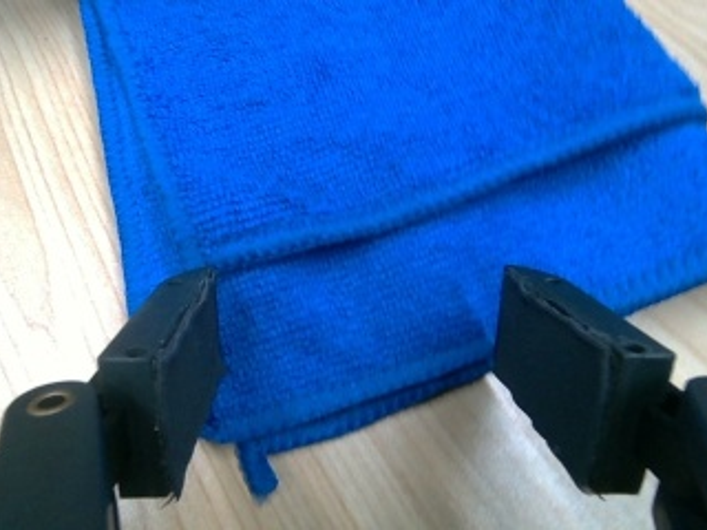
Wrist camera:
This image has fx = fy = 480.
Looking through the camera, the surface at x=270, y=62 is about 5 in away.
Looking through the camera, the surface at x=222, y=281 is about 4 in away.
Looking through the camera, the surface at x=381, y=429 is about 4 in away.
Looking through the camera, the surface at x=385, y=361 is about 4 in away.
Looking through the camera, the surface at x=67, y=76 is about 5 in away.
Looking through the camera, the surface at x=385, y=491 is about 4 in away.
